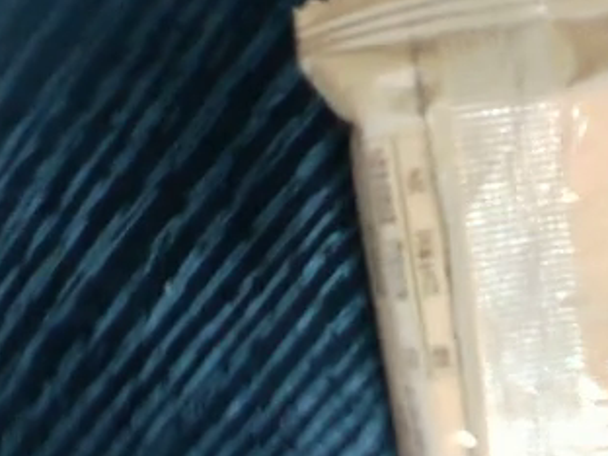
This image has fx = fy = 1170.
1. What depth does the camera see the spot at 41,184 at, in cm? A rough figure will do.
around 17 cm
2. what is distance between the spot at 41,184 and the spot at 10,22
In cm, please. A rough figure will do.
around 2 cm
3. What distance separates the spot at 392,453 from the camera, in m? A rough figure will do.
around 0.17 m
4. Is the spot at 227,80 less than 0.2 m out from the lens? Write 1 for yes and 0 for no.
1
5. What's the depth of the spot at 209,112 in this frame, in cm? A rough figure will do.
around 16 cm
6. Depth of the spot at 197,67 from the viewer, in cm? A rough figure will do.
around 16 cm
